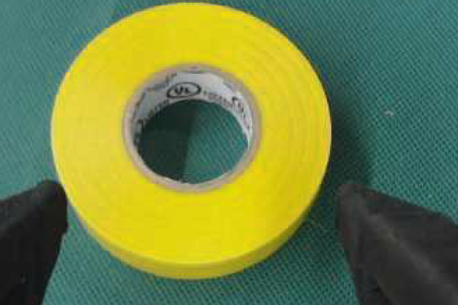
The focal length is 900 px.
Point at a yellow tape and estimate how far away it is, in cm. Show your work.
Position in the image: (170, 53)
Edge pixels: (52, 140), (329, 140)
Size in pixels = 329 − 52 = 277 px
Physical size ≈ 7.3 cm
Depth = focal length × physical size ÷ size in pixels = 900 × 7.3 ÷ 277 = 23.7 cm
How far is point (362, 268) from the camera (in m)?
0.137
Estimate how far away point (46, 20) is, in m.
0.272
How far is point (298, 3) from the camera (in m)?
0.275
